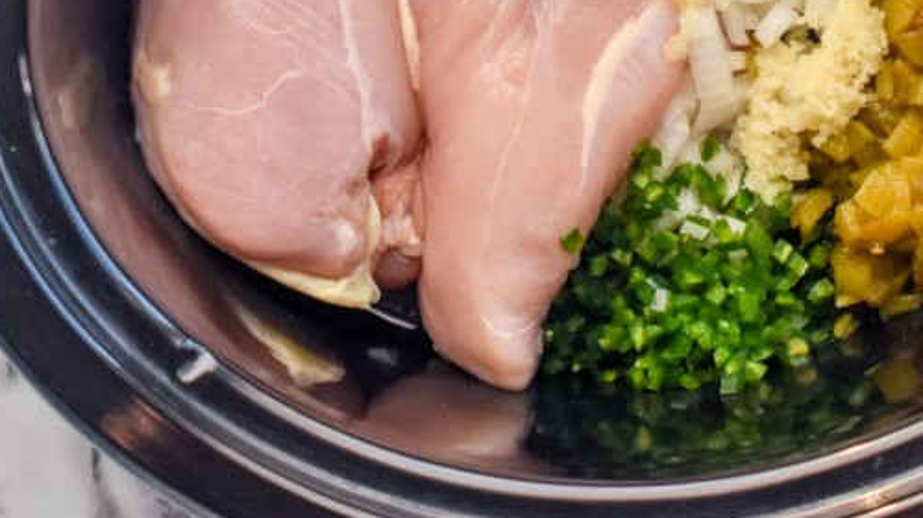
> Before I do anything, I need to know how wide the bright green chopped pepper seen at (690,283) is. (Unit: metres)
Around 0.073 metres, I'd say.
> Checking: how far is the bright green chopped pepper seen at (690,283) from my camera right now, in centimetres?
Maybe 51.3 centimetres.
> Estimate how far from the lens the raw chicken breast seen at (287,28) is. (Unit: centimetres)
It's 50.6 centimetres away.
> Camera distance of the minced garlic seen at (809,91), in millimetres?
About 512 millimetres.
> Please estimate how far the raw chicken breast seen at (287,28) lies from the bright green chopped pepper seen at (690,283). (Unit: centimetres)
12.1 centimetres or so.
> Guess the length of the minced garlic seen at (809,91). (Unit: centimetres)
Around 5.7 centimetres, longest side.
